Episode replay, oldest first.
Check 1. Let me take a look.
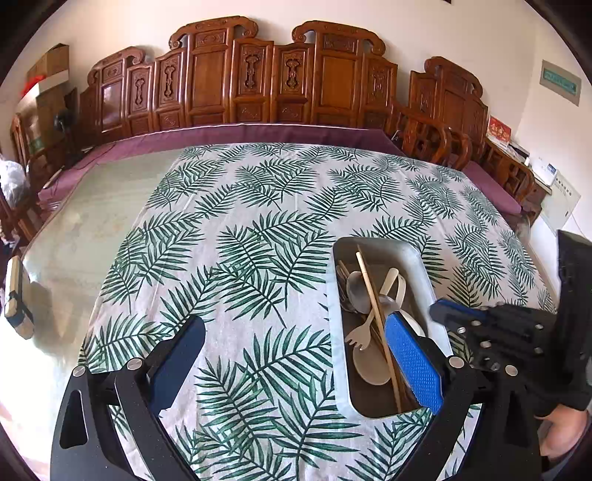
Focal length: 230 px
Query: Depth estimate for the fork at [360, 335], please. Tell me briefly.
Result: Looks like 22.1 cm.
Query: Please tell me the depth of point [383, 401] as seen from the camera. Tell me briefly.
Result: Somewhere near 18.2 cm.
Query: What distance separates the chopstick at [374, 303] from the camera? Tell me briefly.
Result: Somewhere near 23.5 cm.
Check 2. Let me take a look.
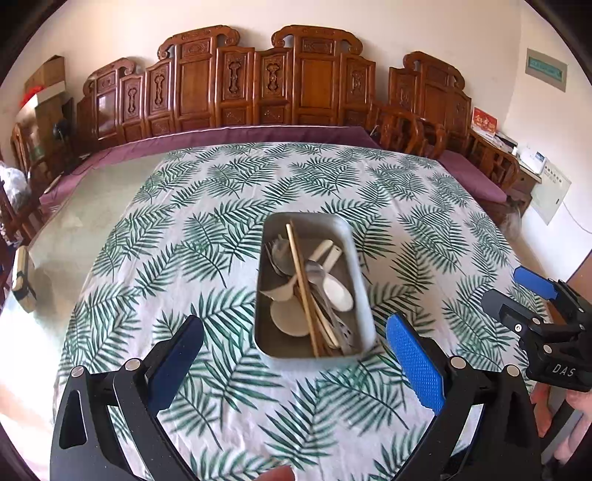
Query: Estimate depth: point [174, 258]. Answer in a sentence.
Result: I'd say 32.8 cm.
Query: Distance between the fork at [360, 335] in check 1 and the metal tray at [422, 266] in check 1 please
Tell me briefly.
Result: Approximately 12.2 cm.
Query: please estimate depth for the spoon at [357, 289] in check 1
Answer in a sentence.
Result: I'd estimate 24.6 cm.
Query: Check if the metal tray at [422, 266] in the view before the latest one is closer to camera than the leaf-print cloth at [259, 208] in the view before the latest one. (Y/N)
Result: Y.
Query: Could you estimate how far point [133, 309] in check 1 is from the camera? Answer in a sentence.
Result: I'd estimate 23.9 cm.
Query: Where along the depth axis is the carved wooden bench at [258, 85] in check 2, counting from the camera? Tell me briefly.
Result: About 101.4 cm.
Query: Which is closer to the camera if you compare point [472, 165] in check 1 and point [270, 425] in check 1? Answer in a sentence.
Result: It's point [270, 425] in check 1.
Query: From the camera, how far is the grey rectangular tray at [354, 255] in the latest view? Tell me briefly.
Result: 29.0 cm.
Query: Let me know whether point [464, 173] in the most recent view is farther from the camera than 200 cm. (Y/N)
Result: N.
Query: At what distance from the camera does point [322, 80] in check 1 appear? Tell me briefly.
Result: Maybe 96.1 cm.
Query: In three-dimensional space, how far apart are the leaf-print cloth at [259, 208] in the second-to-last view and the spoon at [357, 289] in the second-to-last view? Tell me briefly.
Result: Somewhere around 22.9 cm.
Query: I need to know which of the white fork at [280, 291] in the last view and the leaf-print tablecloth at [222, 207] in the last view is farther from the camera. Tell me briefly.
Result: the leaf-print tablecloth
